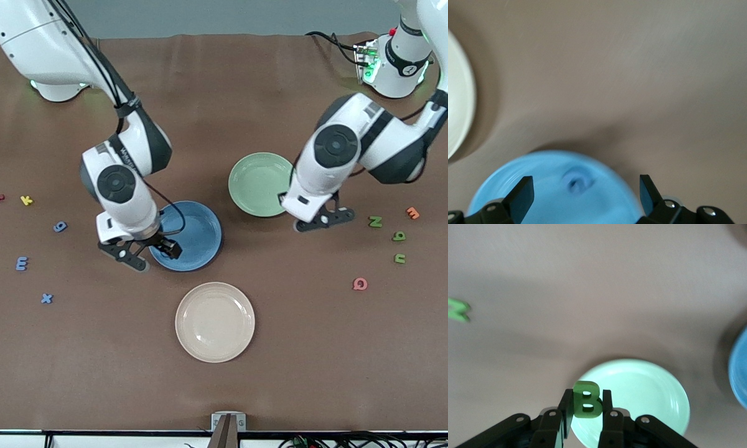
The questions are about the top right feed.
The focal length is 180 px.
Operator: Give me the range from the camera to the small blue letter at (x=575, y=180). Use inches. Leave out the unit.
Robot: 8.3
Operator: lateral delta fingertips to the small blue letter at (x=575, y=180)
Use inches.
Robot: 0.6 to the left
